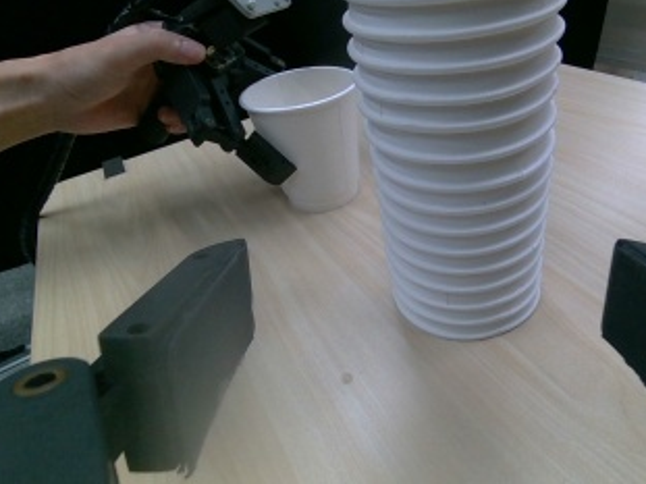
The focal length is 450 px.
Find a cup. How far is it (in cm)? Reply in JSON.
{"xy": [310, 131], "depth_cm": 31.6}
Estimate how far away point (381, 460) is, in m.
0.196
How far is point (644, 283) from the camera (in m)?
0.082
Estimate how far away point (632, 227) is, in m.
0.301
